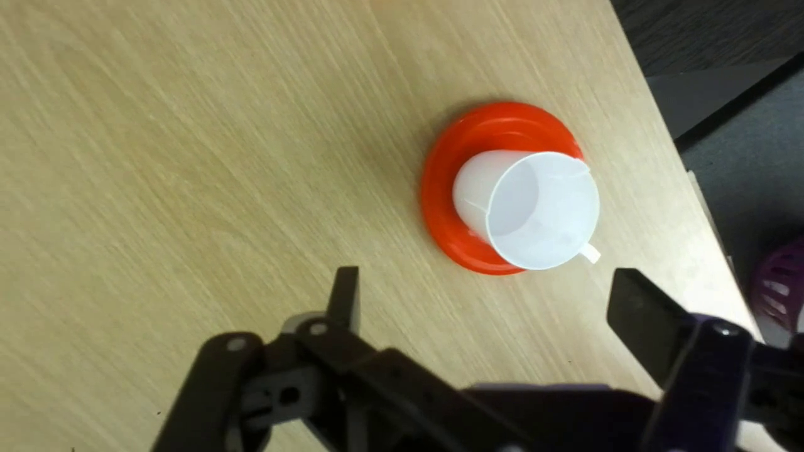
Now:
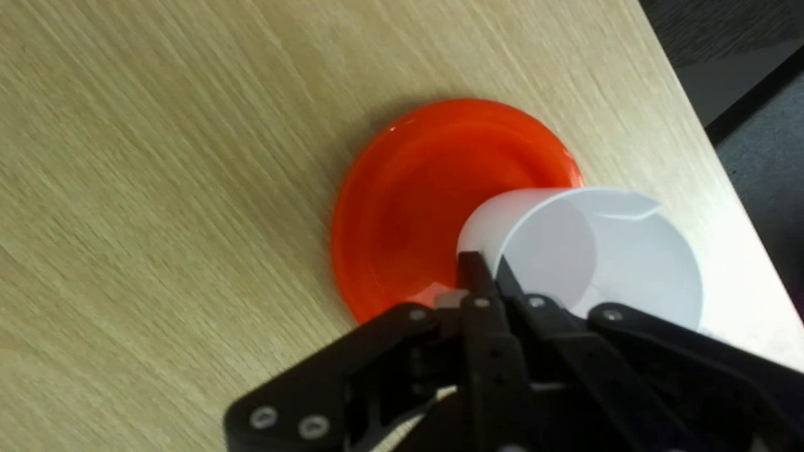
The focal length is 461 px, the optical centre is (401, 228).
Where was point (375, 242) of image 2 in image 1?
[443, 186]
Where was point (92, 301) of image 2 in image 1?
[274, 208]
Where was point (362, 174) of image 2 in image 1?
[439, 143]
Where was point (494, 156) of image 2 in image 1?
[522, 138]
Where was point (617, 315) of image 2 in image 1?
on the gripper
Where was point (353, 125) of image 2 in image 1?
[435, 112]
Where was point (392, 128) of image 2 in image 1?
[461, 120]
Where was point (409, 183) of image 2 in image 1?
[467, 151]
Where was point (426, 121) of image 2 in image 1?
[482, 113]
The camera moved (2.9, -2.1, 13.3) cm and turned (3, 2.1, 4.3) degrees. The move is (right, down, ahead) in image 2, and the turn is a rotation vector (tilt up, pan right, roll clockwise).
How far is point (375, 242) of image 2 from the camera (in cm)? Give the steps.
Same point in image 1: (443, 186)
Lens distortion: small
Corrected for the turn = (443, 186) rotated by (-3, -2.1, -4.3) degrees = (424, 208)
Shift in x = 424 - 375 = 49 px
Pixels from centre = 424 - 401 = 23 px
Depth = (focal length * move right - pixels from centre * move ahead) / shift = (461 * 2.9 - 23 * 13.3) / 49 = (1336.9 - 305.9) / 49 = 1031 / 49 = 21.0 cm
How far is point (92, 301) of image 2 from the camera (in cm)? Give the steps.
Same point in image 1: (274, 208)
Lens distortion: small
Corrected for the turn = (274, 208) rotated by (-3, -2.1, -4.3) degrees = (255, 242)
Shift in x = 255 - 92 = 163 px
Pixels from centre = 255 - 401 = -146 px
Depth = (focal length * move right - pixels from centre * move ahead) / shift = (461 * 2.9 - (-146) * 13.3) / 163 = (1336.9 - (-1941.8)) / 163 = 3278.7 / 163 = 20.1 cm
